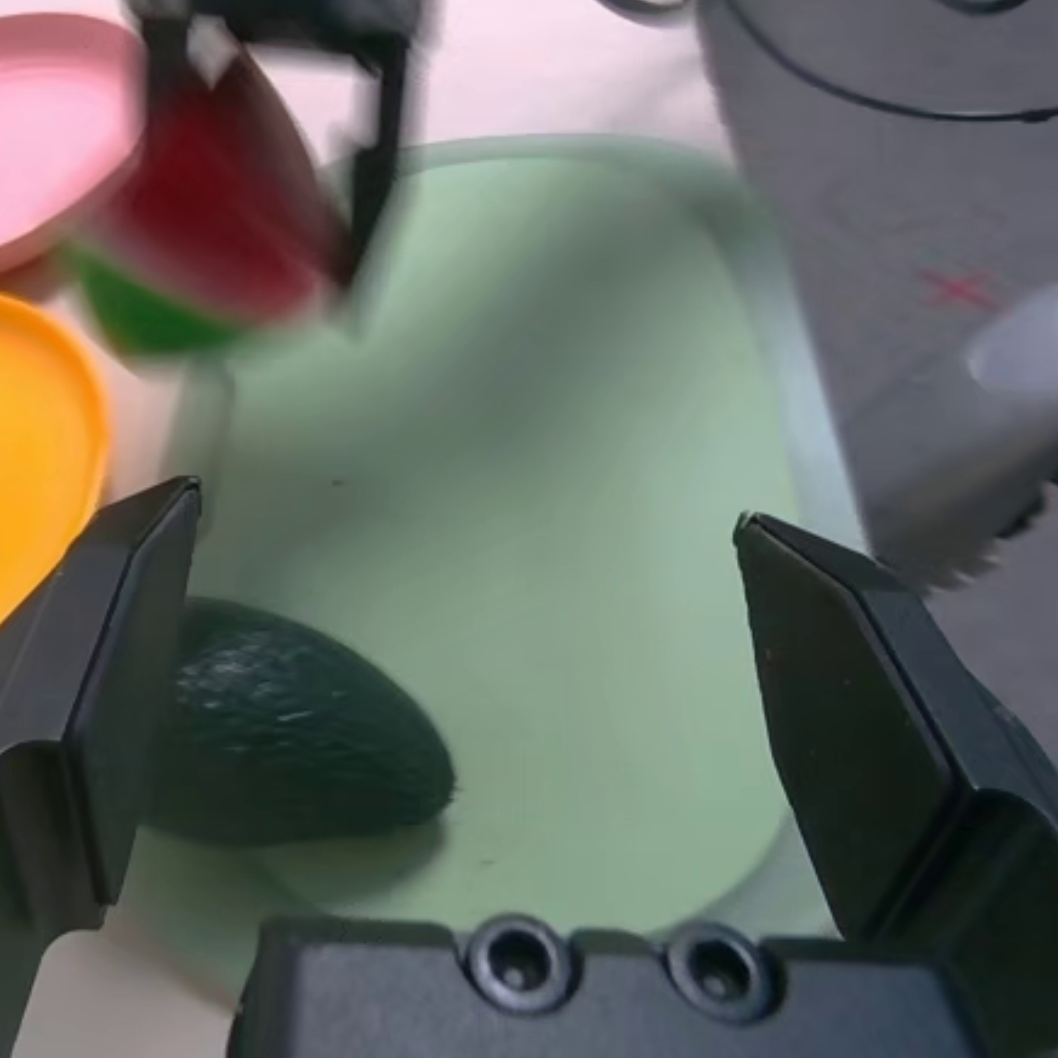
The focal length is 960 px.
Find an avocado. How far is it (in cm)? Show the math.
Location: (285, 743)
Edge pixels: (286, 841), (333, 640)
Span in pixels = sqrt((333 - 286)^2 + (841 - 640)^2) = 206 px
Real span: about 4.6 cm
Distance = focal length * real span / span in pixels = 960 * 4.6 / 206 = 21.4 cm
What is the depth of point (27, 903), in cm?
8.4
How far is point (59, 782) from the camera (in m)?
0.08
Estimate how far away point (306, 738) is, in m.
0.21
